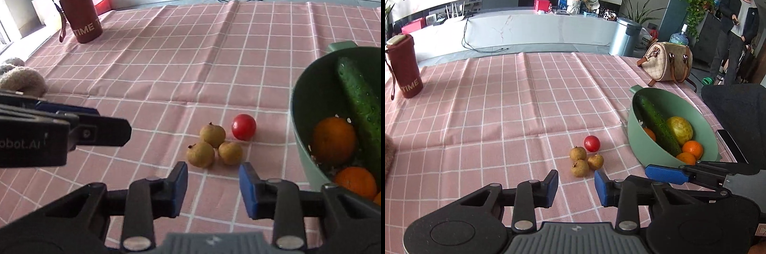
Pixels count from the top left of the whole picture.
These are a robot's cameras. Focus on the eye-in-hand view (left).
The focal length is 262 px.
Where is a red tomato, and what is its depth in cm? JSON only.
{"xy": [244, 127], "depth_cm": 27.4}
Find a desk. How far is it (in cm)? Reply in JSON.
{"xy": [184, 53], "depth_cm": 43.9}
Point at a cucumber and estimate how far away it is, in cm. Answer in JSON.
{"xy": [372, 126], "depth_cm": 20.3}
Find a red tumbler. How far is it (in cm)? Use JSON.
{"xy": [79, 11], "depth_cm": 50.9}
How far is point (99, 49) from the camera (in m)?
0.516
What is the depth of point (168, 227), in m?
0.224
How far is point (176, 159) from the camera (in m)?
0.280
